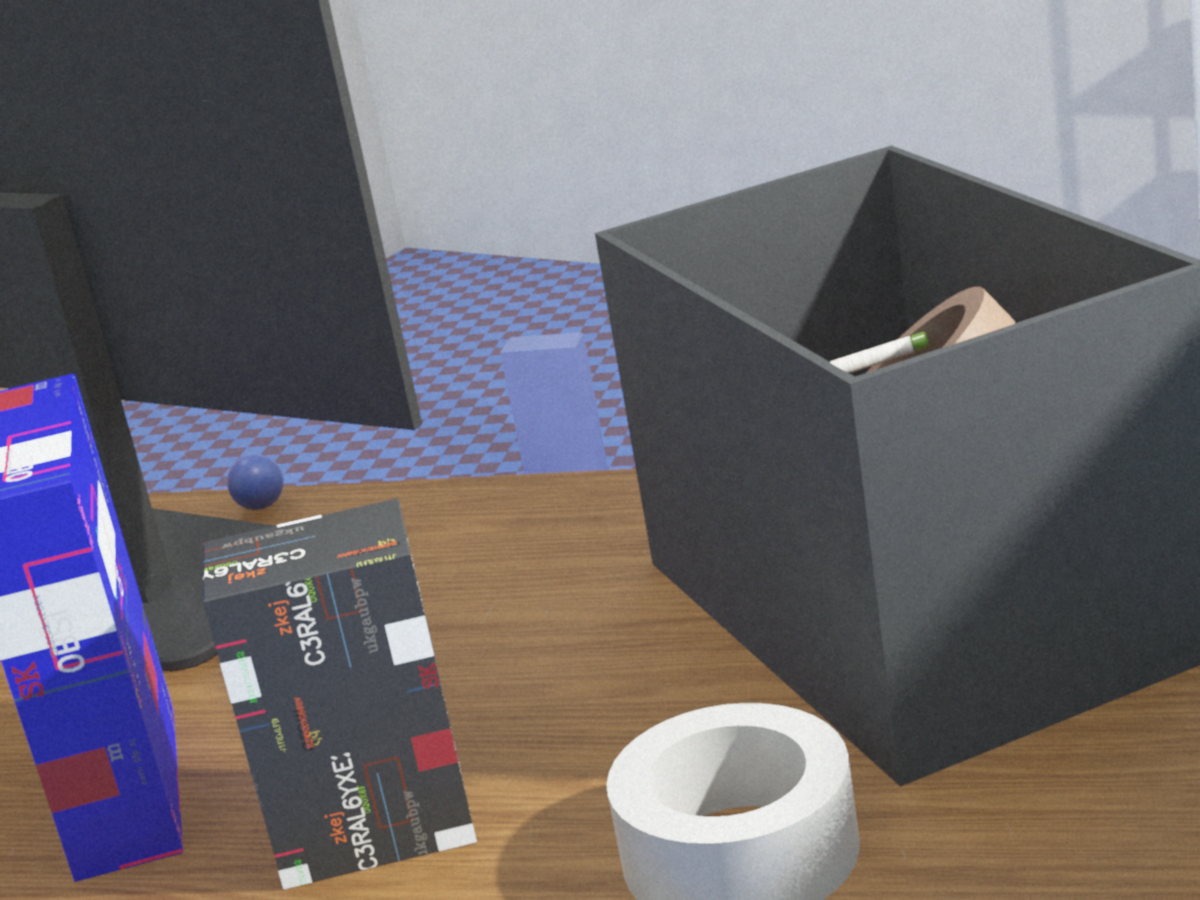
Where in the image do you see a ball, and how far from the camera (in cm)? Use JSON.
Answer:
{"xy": [255, 481], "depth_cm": 141.6}

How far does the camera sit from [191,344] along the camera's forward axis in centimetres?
122.0

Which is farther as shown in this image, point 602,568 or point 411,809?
point 602,568

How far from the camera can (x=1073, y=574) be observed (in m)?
1.006

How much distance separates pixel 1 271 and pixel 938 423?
0.611 metres

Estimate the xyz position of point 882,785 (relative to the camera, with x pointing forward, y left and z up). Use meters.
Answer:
(1.011, -0.141, -0.168)

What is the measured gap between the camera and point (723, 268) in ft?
3.973

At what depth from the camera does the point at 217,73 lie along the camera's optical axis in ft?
3.649

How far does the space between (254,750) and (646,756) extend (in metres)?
0.190

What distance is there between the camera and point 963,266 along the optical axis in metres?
1.188

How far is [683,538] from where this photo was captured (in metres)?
1.196

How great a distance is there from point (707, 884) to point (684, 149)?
3.428 metres

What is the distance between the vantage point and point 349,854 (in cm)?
101.2

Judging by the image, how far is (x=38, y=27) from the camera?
46.04 inches

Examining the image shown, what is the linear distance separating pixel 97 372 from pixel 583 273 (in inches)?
128.02

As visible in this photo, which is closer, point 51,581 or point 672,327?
point 51,581

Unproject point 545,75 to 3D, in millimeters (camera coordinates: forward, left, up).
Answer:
(4379, 118, 811)
